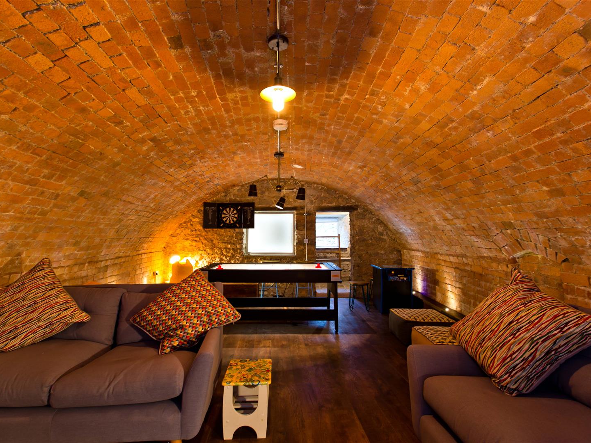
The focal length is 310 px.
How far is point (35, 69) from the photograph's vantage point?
226cm

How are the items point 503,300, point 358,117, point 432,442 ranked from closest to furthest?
point 432,442 < point 503,300 < point 358,117

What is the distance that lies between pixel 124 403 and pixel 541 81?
3.66 m

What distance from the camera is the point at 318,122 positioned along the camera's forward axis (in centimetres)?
414

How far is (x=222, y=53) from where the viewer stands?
264cm

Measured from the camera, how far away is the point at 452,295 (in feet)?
19.4

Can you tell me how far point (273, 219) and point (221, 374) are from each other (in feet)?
17.8

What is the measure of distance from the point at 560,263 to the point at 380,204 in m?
3.82

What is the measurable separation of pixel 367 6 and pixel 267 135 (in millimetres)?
2761

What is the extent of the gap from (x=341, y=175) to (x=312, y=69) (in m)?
3.79

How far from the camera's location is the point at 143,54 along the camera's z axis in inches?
97.2

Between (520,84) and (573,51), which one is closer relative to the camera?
(573,51)

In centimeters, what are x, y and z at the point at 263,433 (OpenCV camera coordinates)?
(-25, 164, 242)

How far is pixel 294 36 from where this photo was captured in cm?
248

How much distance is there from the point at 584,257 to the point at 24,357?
5168 millimetres

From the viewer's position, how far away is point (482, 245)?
15.3 feet

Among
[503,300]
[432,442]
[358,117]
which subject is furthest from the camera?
[358,117]

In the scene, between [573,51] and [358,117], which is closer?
[573,51]

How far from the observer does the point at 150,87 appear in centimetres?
290

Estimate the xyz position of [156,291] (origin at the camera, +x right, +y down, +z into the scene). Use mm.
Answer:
(-1484, 745, 3346)

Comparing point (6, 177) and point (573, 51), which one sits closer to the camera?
point (573, 51)

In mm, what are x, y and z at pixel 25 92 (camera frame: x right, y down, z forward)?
(-2086, -993, 2411)

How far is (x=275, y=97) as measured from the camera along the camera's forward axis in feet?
8.02
